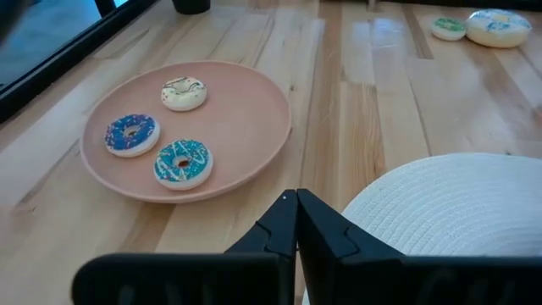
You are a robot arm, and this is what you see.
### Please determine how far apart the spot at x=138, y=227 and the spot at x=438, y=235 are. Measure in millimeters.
about 232 mm

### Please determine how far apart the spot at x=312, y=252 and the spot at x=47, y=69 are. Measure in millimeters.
about 426 mm

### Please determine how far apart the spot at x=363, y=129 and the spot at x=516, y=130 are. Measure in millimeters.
about 167 mm

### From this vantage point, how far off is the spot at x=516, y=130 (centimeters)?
about 29.6 cm

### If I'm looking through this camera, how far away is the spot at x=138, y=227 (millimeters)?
about 215 mm

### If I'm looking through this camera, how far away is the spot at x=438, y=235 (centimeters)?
about 20.8 cm

